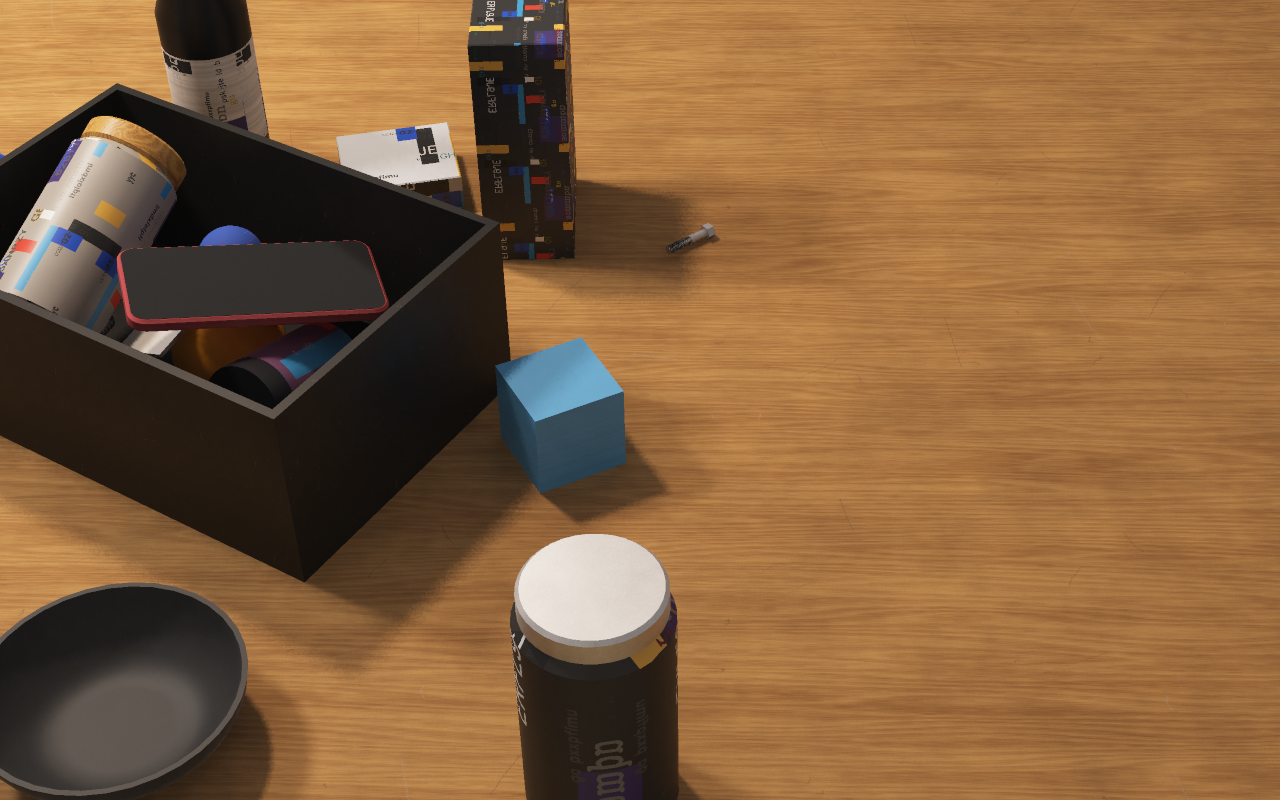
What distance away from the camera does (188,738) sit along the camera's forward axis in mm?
983

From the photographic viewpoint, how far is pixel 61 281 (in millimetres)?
1114

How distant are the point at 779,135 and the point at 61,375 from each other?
0.557 metres

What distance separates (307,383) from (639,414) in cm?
23.5

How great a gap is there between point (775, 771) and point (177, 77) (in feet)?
2.079

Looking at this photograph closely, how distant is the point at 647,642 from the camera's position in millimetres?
848

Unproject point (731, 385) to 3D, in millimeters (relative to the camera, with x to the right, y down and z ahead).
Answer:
(56, -9, 1190)

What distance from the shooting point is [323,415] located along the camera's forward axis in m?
1.030

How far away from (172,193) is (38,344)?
13.9cm

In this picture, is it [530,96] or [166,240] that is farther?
[166,240]

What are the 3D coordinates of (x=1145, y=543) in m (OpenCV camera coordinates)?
(0.282, 0.080, 1.081)

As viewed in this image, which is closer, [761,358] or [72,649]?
[72,649]

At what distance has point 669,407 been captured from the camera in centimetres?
117.6

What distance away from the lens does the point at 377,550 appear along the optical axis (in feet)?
3.570

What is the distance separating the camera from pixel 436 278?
1.080 m

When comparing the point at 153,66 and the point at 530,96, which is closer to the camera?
the point at 530,96

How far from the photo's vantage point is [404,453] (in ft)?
3.659
